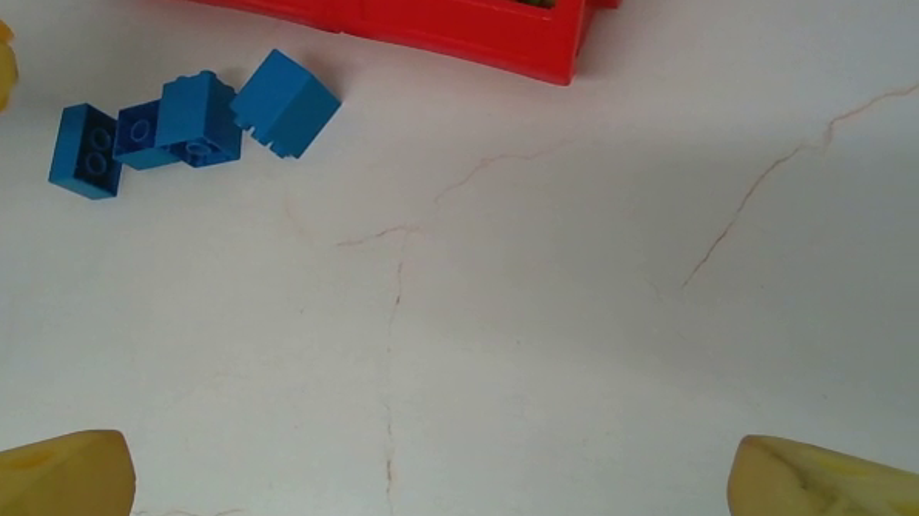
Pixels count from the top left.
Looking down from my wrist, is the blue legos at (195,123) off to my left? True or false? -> true
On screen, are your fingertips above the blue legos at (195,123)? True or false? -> false
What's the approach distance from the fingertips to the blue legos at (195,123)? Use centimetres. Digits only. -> 23.9
